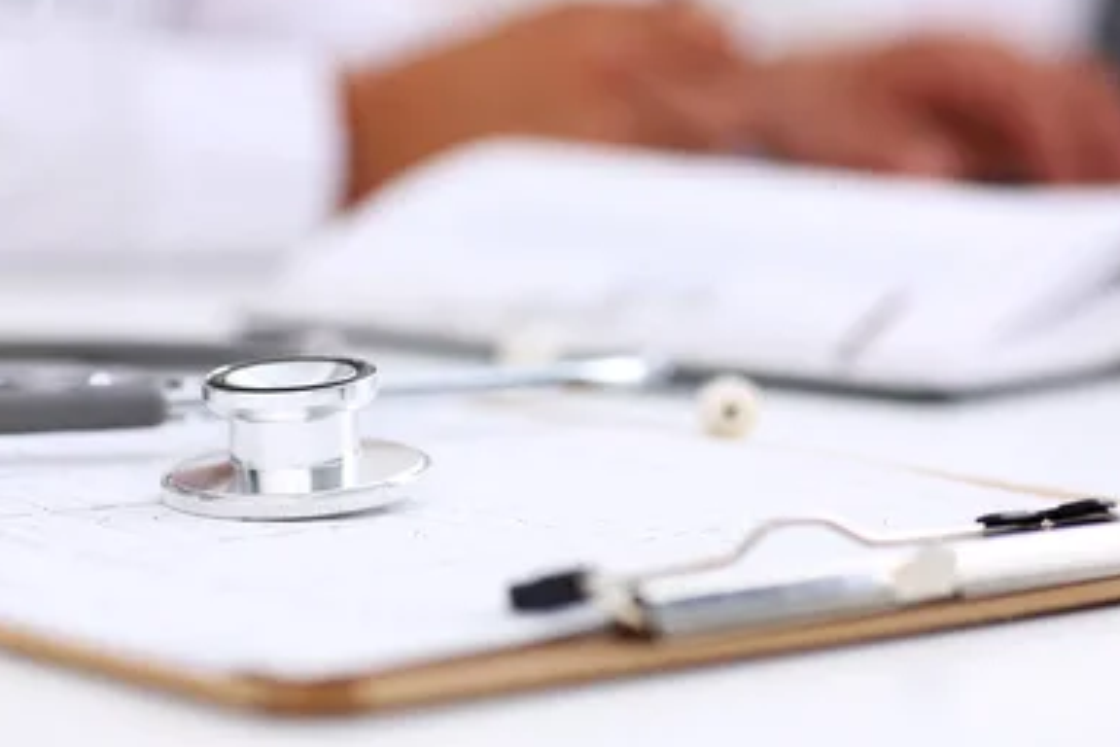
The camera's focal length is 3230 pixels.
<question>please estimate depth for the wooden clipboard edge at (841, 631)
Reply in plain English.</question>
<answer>I'd estimate 54.4 cm.</answer>
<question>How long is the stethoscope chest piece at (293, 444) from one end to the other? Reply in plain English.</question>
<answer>Probably 4.9 cm.</answer>
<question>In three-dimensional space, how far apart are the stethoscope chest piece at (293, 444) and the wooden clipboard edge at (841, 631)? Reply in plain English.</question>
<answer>Roughly 12.8 cm in a straight line.</answer>
